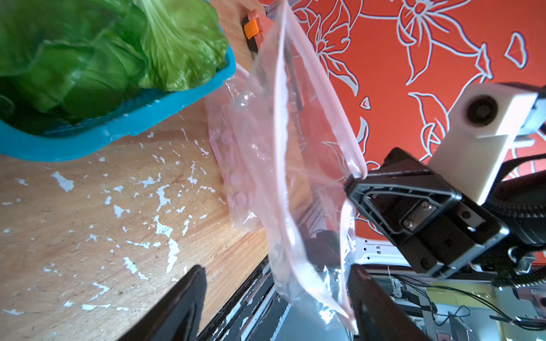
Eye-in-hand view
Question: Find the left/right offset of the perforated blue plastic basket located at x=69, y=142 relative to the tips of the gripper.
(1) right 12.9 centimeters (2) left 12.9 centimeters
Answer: 2

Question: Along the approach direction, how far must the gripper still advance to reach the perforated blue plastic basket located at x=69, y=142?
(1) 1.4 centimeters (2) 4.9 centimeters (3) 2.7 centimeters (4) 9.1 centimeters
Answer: 2

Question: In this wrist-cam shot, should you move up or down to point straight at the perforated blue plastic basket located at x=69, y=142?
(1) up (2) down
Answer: 1

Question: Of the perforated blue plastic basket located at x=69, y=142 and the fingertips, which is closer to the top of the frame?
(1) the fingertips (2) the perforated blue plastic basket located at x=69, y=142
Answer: 2

